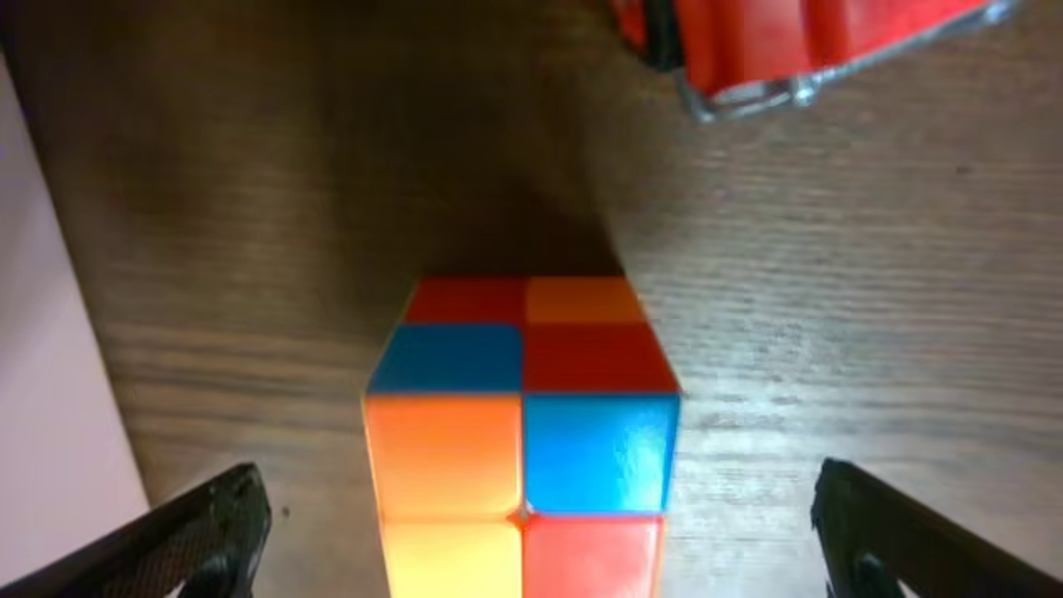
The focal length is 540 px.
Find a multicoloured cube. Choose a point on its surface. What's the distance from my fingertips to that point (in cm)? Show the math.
Where the fingertips would meet: at (525, 495), depth ~ 9.5 cm
Multicoloured cube: at (522, 396), depth ~ 8.3 cm
Forward = object depth - fingertip depth = 8.3 - 9.5 = -1.2 cm
Right of the fingertips ~ 0.0 cm
Down from the fingertips ~ -2.0 cm
Total distance = sqrt(forward**2 + right**2 + down**2) = sqrt((-1.2)**2 + 0.0**2 + (-2.0)**2) = 2.3 cm
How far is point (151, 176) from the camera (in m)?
0.119
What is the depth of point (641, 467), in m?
0.088
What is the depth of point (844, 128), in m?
0.115
